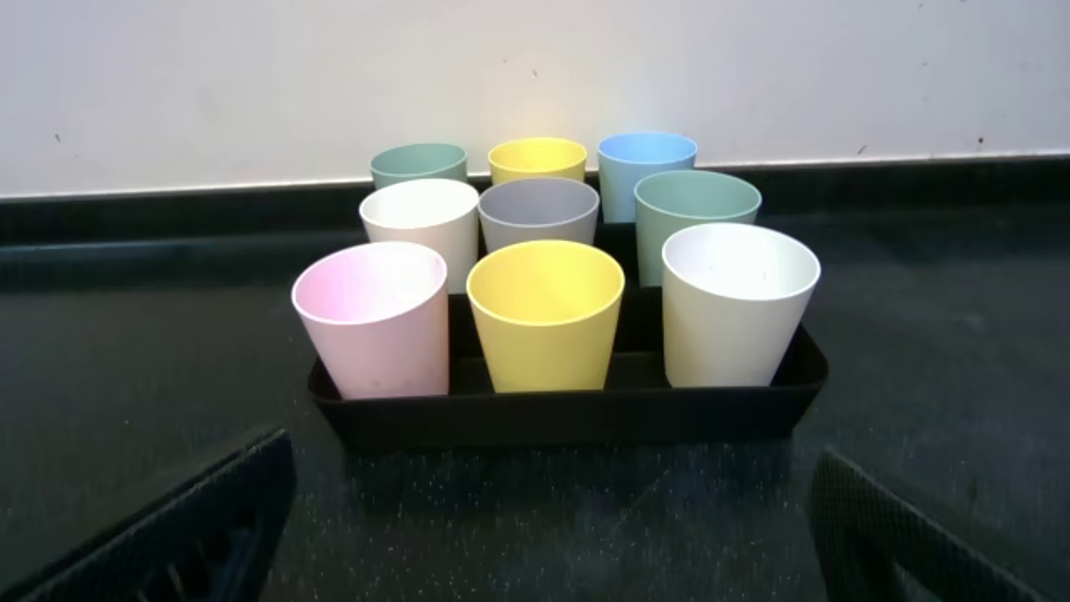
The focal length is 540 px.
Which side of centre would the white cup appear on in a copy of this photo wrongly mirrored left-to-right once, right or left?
left
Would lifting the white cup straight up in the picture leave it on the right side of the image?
yes
